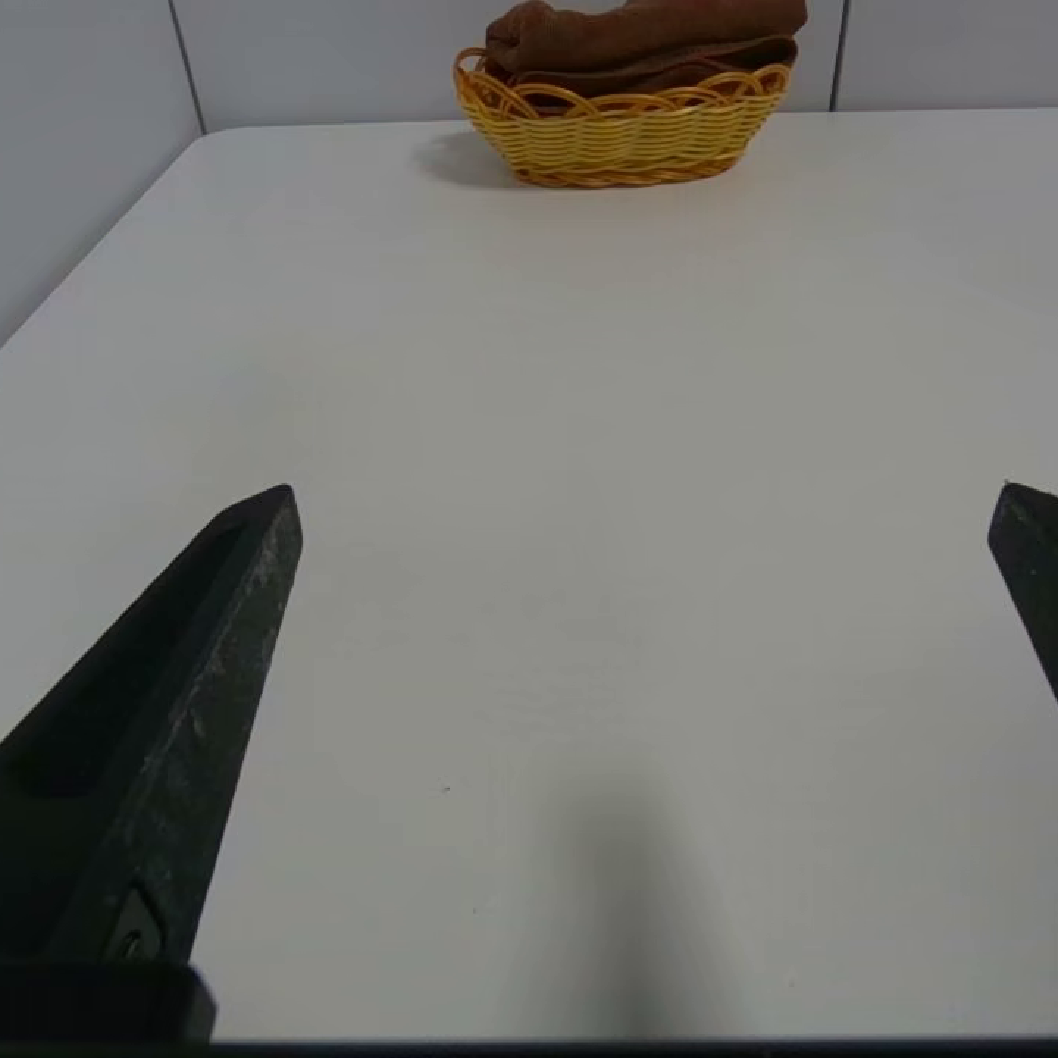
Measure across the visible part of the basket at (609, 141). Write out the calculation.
True size ≈ 14.9 cm
Edge pixels: (467, 115), (757, 130)
Apparent size = sqrt((757 - 467)^2 + (130 - 115)^2) = 290 px
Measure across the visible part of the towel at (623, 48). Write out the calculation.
True size ≈ 15.6 cm
Edge pixels: (485, 48), (795, 48)
Apparent size = 795 - 485 = 310 px
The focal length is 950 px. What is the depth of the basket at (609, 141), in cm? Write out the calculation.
Depth = focal length * true size / apparent size = 950 * 14.9 / 290 = 48.8 cm
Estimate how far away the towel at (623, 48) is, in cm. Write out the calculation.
Depth = focal length * true size / apparent size = 950 * 15.6 / 310 = 47.8 cm
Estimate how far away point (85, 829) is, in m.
0.071
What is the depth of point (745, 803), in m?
0.218
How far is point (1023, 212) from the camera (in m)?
0.472
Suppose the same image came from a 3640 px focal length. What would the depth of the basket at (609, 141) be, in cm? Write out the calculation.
Depth = focal length * true size / apparent size = 3640 * 14.9 / 290 = 187.0 cm
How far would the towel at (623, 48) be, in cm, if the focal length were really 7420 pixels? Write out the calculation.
Depth = focal length * true size / apparent size = 7420 * 15.6 / 310 = 373.4 cm
